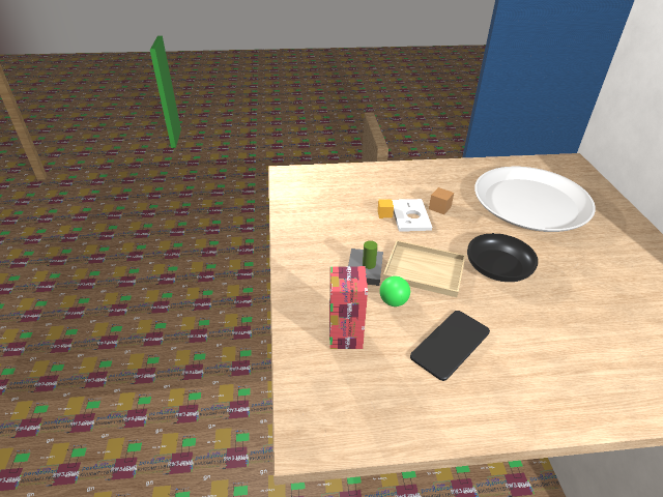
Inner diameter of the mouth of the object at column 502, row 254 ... 13 cm
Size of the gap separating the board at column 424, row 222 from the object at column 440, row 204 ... 1 cm
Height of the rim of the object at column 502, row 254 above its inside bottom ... 3 cm
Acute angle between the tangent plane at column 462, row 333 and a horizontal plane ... 0°
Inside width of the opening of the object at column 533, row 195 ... 26 cm
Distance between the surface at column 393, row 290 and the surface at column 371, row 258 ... 10 cm
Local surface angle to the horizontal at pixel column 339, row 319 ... 90°
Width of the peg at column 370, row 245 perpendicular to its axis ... 3 cm
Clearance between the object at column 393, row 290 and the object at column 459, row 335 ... 7 cm
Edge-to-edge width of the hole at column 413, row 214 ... 3 cm
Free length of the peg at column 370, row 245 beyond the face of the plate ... 5 cm
